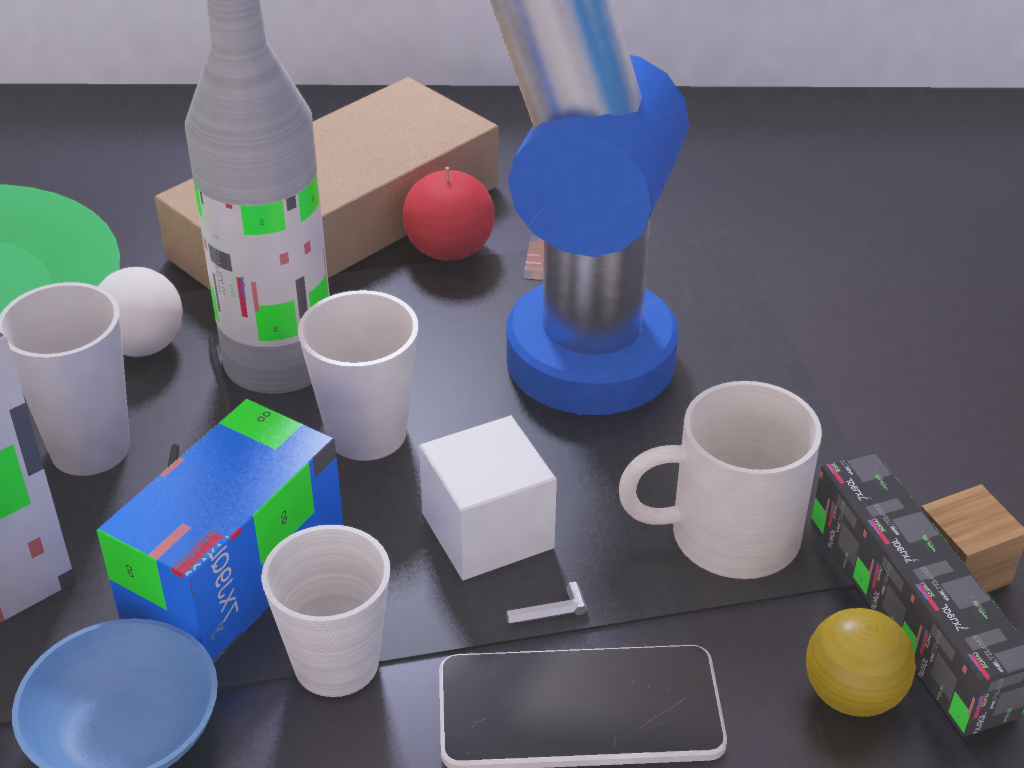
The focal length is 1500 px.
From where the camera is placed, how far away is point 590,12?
837 mm

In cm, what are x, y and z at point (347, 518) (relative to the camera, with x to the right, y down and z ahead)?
(-10.0, 8.2, 91.3)

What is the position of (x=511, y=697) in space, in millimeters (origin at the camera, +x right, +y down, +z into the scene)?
(0, 168, 806)

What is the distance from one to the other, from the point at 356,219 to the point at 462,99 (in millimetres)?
250

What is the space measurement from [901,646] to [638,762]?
149 mm

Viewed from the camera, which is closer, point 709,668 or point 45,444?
point 709,668

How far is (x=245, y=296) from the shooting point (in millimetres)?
947

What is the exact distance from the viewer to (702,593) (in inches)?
34.23

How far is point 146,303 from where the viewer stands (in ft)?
3.243

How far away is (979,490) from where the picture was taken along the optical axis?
873mm

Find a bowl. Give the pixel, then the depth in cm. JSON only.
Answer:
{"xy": [116, 697], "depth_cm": 80.7}

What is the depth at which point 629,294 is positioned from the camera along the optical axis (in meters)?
0.953

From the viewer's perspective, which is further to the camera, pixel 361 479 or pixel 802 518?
pixel 361 479

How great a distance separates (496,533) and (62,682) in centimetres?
25.0

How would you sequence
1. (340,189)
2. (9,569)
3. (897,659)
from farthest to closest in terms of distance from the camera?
(340,189) → (9,569) → (897,659)

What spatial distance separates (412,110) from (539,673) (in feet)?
1.690

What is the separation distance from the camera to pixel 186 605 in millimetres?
795

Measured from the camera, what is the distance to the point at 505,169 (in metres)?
1.207

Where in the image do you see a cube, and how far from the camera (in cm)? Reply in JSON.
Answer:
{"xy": [979, 534], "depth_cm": 84.7}
